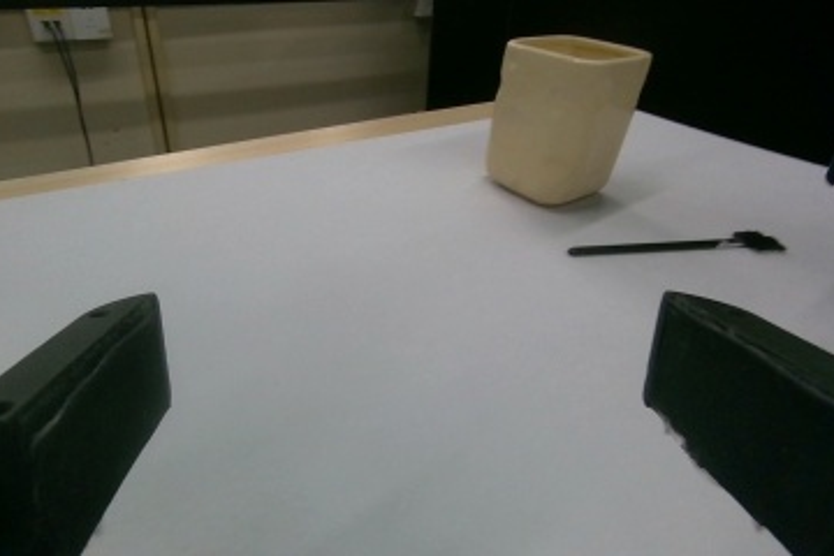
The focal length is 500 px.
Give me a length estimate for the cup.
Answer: around 5.5 inches
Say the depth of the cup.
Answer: around 13.2 inches
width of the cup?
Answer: around 3.9 inches
